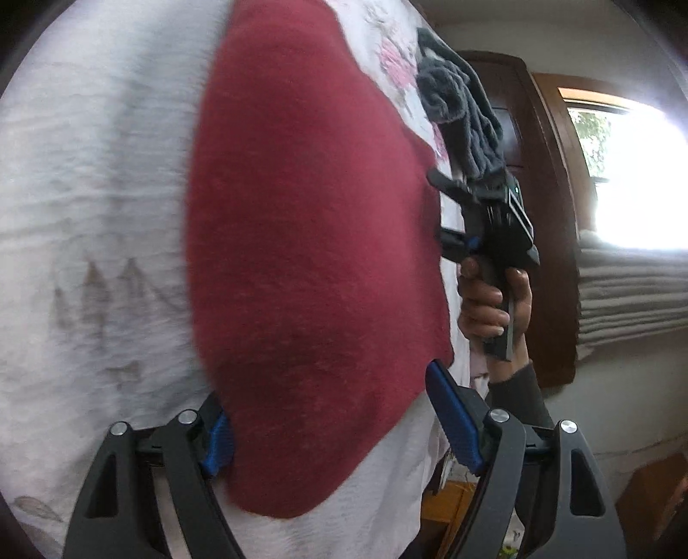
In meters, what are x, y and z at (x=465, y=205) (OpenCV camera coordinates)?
(0.114, -0.081, 0.220)

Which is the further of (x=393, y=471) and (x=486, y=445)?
(x=393, y=471)

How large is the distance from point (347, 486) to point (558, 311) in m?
1.195

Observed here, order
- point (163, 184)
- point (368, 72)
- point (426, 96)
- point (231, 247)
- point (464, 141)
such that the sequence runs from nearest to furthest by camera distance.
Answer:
point (163, 184) < point (231, 247) < point (368, 72) < point (426, 96) < point (464, 141)

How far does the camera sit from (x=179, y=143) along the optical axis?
2.77 inches

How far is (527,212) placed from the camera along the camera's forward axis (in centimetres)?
91.2

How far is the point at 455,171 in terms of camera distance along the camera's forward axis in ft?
2.029

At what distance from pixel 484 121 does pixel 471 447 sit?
86.9 cm

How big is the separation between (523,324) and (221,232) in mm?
329

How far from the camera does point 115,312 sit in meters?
0.055

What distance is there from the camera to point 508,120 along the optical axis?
89.6 centimetres

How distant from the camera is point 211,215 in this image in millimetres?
86

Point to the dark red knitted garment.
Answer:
(310, 241)

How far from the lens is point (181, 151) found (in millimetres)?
71

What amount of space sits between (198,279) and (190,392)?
1.56 inches

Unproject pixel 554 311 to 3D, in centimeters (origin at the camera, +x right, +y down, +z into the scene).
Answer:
(93.0, 8.5, 89.3)

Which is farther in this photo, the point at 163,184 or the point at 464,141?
the point at 464,141

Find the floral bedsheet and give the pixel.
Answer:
[95, 194]

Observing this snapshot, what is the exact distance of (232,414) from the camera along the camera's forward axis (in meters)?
0.089
